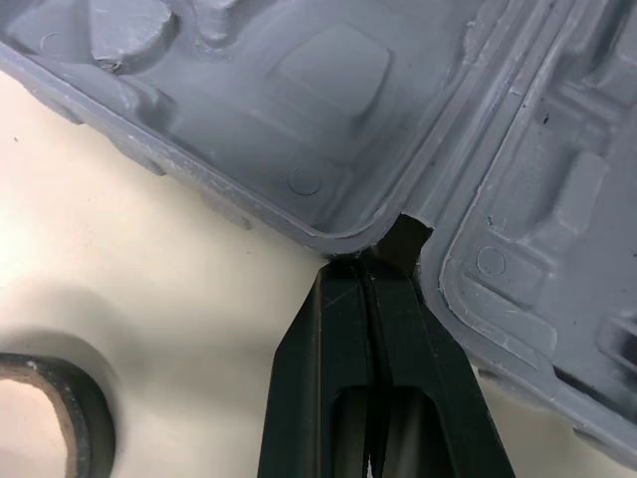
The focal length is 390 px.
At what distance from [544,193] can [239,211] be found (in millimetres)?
79

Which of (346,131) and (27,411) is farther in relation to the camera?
(346,131)

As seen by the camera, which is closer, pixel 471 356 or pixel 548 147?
pixel 471 356

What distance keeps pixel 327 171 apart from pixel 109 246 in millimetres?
56

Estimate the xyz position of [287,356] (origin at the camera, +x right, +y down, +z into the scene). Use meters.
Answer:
(-0.005, 0.019, 0.065)

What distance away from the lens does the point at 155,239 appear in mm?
93

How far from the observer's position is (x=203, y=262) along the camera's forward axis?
9.4 cm

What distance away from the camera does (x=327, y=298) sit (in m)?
0.072

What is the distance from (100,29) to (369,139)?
74 mm

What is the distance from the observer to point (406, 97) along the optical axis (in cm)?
10.8

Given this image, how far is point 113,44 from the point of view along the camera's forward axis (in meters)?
0.097

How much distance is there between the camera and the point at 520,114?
100 mm

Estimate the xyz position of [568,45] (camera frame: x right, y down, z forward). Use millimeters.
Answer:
(71, -55, 110)

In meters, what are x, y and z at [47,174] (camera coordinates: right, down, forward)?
(-0.065, -0.015, 0.092)

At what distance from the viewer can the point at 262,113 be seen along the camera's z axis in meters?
0.104

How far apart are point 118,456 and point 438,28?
0.453 ft

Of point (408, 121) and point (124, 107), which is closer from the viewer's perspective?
point (124, 107)

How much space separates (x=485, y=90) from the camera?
0.329 ft

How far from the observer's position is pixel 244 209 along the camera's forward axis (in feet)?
0.273

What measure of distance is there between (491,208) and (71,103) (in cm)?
9.9

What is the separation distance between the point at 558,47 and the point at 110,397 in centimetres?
14.5
